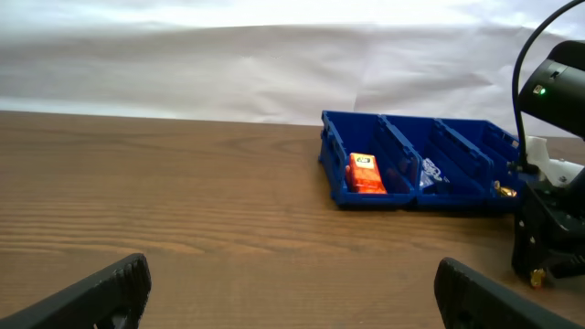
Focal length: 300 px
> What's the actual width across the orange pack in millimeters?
Roughly 43 mm
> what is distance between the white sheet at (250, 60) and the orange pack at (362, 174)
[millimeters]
Roughly 310 mm
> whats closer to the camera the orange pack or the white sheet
The orange pack
